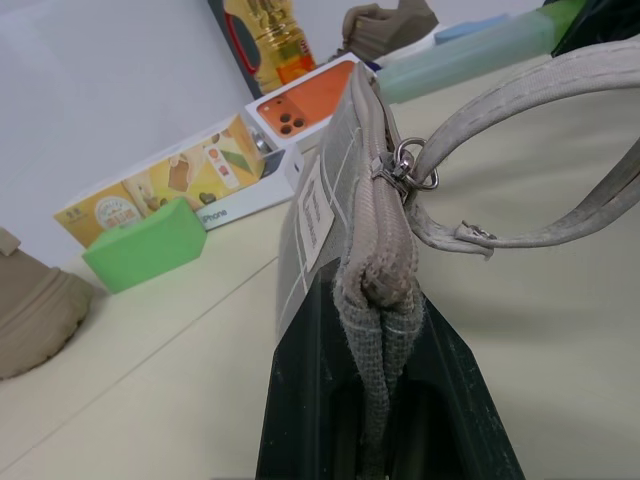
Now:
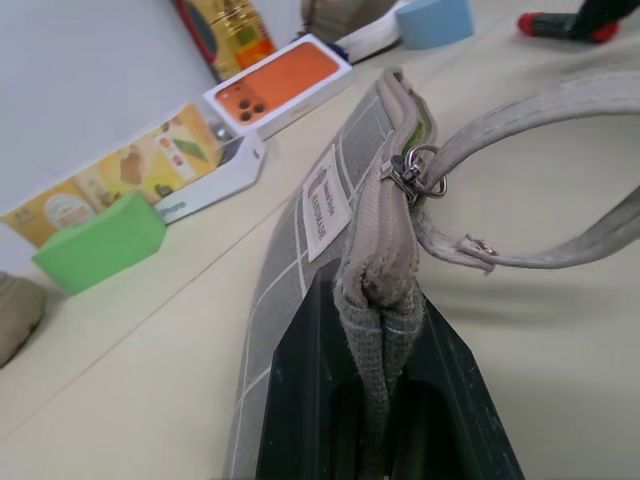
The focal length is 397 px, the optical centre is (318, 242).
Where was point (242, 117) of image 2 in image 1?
[282, 130]
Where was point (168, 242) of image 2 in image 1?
[209, 248]
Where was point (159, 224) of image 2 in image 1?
[200, 230]
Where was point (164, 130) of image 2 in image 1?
[214, 141]
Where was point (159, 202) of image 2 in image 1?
[202, 209]
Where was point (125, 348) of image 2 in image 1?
[173, 348]
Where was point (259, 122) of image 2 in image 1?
[299, 136]
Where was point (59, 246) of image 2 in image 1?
[108, 246]
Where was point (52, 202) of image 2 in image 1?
[102, 203]
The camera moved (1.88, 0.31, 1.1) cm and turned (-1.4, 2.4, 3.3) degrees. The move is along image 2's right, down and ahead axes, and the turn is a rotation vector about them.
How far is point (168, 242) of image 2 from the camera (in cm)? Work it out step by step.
Same point in image 1: (209, 248)
Lens distortion: small
Without the rotation = (209, 248) rotated by (1.4, -2.4, -3.3) degrees = (191, 245)
Disparity in x = 191 − 168 = 23 px
Pixels from centre = 191 − 318 = -127 px
Depth = (focal length × move right − pixels from centre × move ahead) ÷ disparity = (397 × 1.88 − (-127) × 1.1) ÷ 23 = (746.36 − (-139.7)) ÷ 23 = 886.06 ÷ 23 = 38.5 cm
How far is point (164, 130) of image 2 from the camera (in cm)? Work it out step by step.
Same point in image 1: (214, 141)
Lens distortion: small
Without the rotation = (214, 141) rotated by (1.4, -2.4, -3.3) degrees = (189, 136)
Disparity in x = 189 − 164 = 25 px
Pixels from centre = 189 − 318 = -129 px
Depth = (focal length × move right − pixels from centre × move ahead) ÷ disparity = (397 × 1.88 − (-129) × 1.1) ÷ 25 = (746.36 − (-141.9)) ÷ 25 = 888.26 ÷ 25 = 35.5 cm
